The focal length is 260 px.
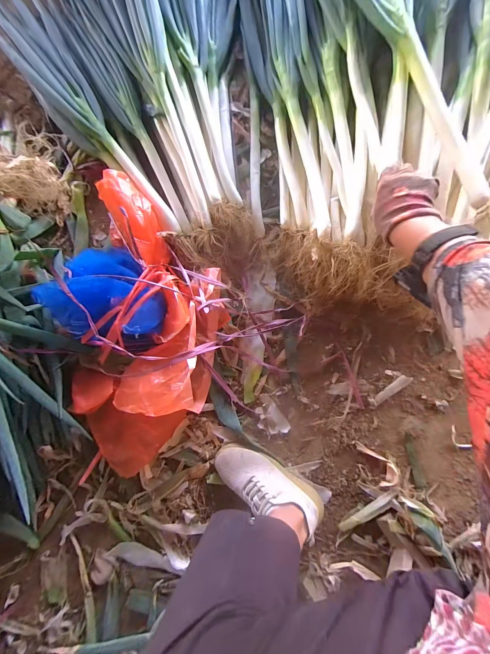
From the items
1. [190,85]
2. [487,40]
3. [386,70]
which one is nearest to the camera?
[487,40]

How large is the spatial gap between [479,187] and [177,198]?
59.9 centimetres

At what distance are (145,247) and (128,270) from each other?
0.067 metres

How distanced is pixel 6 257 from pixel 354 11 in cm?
90.3

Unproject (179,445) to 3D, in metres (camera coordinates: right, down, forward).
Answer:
(-0.154, 0.277, 0.609)

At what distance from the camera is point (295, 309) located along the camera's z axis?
61.8 cm

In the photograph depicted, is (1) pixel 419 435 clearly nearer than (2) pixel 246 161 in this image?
Yes

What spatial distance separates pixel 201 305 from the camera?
560 millimetres

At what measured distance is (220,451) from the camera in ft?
1.895

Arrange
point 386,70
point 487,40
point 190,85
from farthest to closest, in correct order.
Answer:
point 190,85, point 386,70, point 487,40

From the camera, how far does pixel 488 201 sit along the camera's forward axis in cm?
39.7

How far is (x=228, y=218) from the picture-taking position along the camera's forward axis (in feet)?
1.930

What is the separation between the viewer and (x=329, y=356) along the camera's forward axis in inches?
23.94

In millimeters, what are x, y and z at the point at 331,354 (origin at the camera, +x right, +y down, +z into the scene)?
(202, 65, 606)

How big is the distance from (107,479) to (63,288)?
0.444 metres

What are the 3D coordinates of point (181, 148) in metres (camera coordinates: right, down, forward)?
(-0.150, -0.422, 0.613)

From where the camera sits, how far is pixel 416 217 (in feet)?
1.119

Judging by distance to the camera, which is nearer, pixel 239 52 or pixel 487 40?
pixel 487 40

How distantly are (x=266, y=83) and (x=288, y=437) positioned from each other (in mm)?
833

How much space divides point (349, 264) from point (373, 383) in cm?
28.0

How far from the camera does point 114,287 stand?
1.940ft

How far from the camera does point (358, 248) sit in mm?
476
